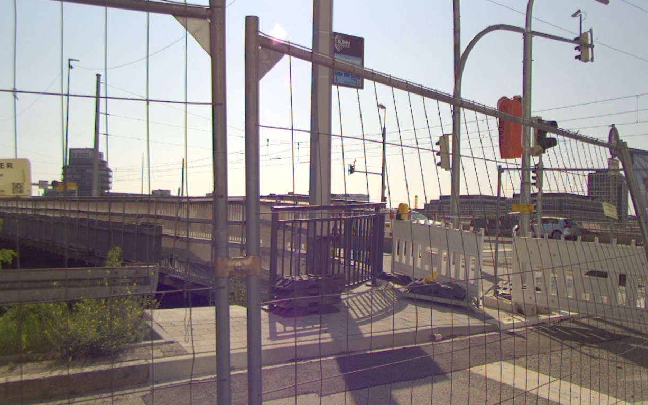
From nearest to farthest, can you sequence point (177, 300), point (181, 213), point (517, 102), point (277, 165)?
point (277, 165) → point (517, 102) → point (181, 213) → point (177, 300)

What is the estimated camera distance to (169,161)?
1.36m

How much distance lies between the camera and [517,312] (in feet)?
24.1

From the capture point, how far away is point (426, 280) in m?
7.66

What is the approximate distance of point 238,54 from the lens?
1.40 meters

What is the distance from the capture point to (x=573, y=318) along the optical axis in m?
7.14

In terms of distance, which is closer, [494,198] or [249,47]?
[249,47]

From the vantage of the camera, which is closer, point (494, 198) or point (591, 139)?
point (591, 139)

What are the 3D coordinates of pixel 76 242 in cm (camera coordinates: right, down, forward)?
(-1003, 153, 2047)

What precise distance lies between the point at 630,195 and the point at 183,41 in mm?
3733

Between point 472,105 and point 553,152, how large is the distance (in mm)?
903

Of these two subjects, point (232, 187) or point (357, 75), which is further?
point (357, 75)

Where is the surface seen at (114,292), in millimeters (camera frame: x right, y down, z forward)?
(-2132, 880, 5174)

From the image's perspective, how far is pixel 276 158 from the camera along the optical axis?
4.69 feet

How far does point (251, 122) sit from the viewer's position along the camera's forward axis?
1.42 meters

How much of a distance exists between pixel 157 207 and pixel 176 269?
2.21 meters

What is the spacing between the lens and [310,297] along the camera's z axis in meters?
6.55

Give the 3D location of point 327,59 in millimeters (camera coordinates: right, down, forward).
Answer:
(9, -423, 1617)

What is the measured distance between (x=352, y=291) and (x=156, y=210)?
366 inches

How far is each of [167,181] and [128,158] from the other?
0.35 ft

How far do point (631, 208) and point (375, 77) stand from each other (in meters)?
2.83

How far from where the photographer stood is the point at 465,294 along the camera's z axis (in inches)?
306

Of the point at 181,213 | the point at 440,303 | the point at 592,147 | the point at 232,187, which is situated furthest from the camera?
the point at 181,213
